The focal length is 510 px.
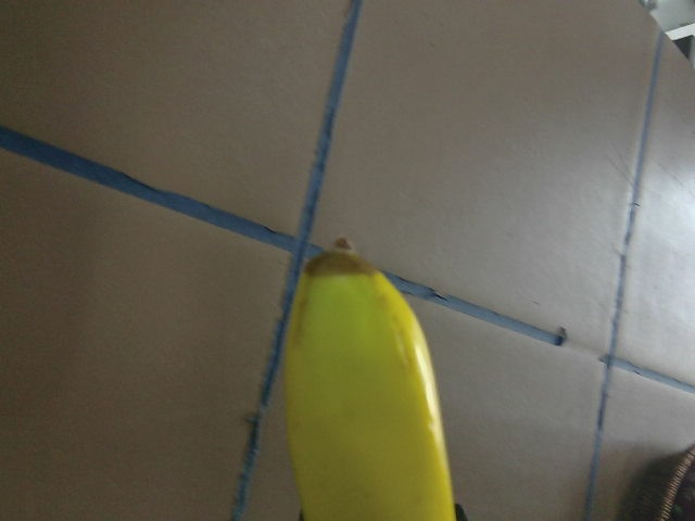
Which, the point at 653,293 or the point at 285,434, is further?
the point at 653,293

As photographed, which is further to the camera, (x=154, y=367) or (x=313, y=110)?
(x=313, y=110)

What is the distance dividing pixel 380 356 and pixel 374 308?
0.043 ft

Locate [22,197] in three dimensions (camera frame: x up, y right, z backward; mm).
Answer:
(33, -161, -250)

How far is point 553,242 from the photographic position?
0.49 metres

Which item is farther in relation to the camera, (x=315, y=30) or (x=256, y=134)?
(x=315, y=30)

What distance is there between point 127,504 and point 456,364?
10.22 inches

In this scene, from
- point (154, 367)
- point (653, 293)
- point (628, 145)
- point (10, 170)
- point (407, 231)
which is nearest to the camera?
point (10, 170)

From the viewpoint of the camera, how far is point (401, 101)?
14.99 inches

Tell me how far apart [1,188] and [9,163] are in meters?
0.01

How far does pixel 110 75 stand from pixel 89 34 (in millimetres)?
22

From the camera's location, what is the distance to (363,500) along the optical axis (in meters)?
0.13

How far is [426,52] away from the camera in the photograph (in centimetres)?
39.3

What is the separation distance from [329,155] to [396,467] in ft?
0.83

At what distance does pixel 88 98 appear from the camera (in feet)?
0.87

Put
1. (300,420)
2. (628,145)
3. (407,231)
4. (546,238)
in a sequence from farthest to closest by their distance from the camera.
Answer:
(628,145) → (546,238) → (407,231) → (300,420)

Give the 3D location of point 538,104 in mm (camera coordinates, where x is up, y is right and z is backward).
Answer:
(148, 177, -472)

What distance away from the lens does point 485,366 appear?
0.44 m

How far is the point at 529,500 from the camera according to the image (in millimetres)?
476

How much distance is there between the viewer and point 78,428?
0.27 metres

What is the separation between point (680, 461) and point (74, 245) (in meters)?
0.64

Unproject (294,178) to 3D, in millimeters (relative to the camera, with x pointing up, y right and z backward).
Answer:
(56, -35, -333)

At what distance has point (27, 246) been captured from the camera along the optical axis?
25.2 cm
